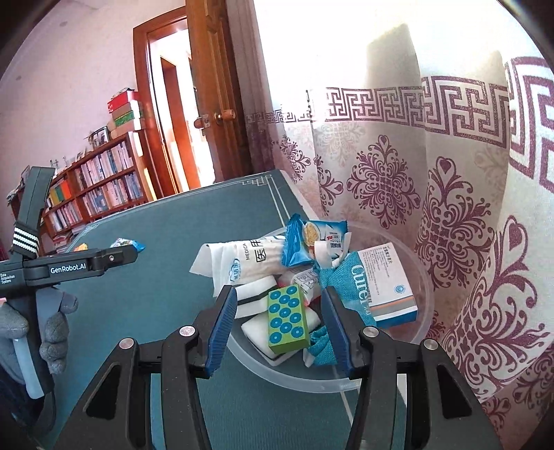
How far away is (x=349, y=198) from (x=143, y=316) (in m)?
0.34

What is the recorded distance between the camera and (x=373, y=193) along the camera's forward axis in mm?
313

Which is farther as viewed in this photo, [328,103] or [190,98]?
[190,98]

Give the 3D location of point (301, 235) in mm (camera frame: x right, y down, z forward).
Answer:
(26, 0, 227)

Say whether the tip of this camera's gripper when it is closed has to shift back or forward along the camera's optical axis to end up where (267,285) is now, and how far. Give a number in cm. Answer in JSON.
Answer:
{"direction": "forward", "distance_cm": 7.0}

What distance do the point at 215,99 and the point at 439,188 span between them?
0.90 meters

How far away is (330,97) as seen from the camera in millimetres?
231

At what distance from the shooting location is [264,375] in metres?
0.14

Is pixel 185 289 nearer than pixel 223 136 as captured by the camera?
Yes

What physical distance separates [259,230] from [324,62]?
11.37 inches

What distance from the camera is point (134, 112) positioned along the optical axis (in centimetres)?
109.4

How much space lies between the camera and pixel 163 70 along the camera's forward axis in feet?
5.64

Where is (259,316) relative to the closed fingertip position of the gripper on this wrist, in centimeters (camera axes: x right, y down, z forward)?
(-1.7, 3.8, 5.6)

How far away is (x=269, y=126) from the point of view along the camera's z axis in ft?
2.94

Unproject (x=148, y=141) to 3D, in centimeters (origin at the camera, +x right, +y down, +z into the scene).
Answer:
(-101.8, -74.4, 134.4)

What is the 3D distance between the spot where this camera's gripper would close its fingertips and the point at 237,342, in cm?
8.6

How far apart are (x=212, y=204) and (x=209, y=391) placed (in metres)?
0.43

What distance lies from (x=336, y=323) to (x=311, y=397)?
11.1cm

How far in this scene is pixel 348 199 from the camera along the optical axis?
30.9cm

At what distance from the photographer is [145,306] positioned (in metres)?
0.25

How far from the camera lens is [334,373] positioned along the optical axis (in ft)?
0.50

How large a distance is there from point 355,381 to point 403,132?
0.882 feet

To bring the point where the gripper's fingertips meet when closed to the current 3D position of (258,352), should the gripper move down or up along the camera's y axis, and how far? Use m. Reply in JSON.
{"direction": "down", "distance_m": 0.073}

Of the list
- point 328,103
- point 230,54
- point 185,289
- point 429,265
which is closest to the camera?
point 429,265

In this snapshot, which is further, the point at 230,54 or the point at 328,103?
the point at 230,54

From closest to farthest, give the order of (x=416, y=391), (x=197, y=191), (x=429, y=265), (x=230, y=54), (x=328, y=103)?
(x=416, y=391)
(x=429, y=265)
(x=328, y=103)
(x=197, y=191)
(x=230, y=54)

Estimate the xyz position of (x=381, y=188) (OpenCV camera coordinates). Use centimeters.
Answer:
(16.2, -7.2, 29.8)
